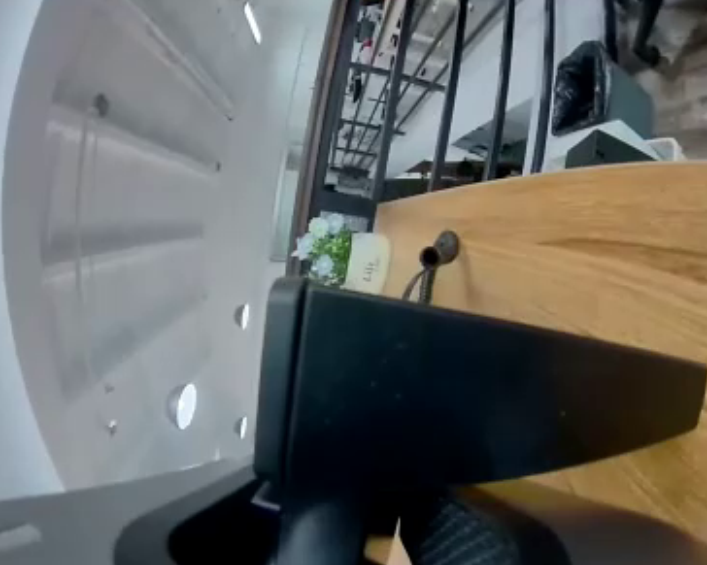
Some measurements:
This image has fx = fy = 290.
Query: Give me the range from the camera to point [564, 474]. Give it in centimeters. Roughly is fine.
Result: 11 centimeters
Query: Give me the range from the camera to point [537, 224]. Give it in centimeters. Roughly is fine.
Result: 18 centimeters
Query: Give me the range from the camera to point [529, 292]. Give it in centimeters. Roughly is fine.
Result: 18 centimeters
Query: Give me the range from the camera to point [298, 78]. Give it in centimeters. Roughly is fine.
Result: 469 centimeters
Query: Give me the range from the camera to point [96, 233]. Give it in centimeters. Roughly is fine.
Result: 257 centimeters
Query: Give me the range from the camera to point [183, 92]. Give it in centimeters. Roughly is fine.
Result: 355 centimeters
